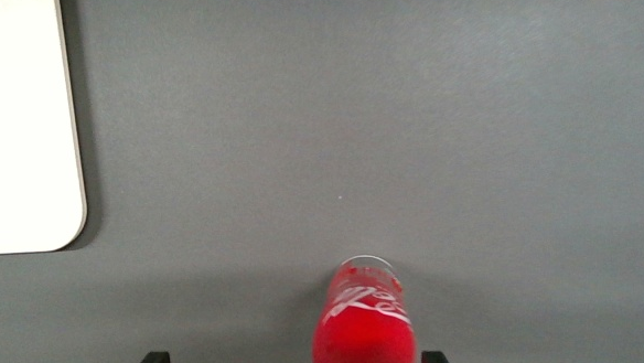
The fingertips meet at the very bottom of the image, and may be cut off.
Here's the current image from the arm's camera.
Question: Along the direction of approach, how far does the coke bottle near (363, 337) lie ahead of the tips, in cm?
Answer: About 2.8cm.

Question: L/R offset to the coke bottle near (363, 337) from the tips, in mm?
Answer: 29mm to the right.

